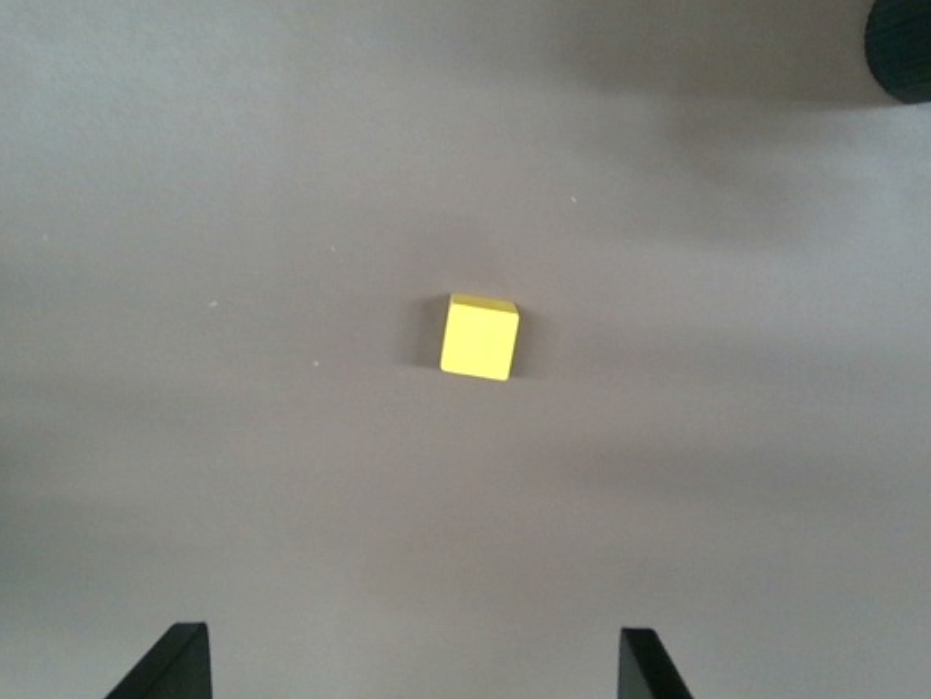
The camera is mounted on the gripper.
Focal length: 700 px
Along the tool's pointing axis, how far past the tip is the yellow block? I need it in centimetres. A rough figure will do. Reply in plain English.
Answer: Roughly 34 cm ahead of the tips.
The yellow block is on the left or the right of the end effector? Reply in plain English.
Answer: Right, I think.
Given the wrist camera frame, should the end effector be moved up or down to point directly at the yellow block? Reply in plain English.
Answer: I'd say up.
